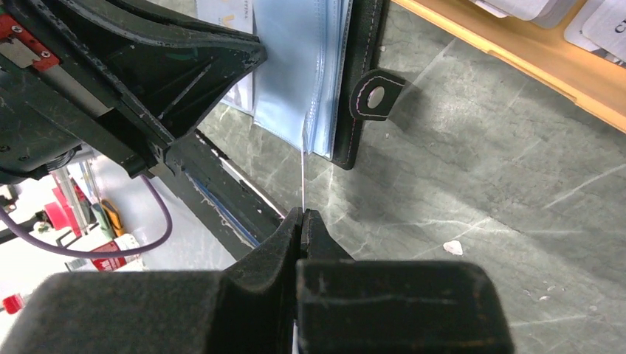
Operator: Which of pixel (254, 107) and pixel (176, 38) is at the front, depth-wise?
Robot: pixel (176, 38)
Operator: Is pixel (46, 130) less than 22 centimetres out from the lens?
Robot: Yes
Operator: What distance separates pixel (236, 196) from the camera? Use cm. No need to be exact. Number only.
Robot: 31
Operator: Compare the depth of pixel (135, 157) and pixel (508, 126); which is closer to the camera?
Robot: pixel (508, 126)
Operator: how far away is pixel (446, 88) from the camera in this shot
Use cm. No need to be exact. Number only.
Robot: 14
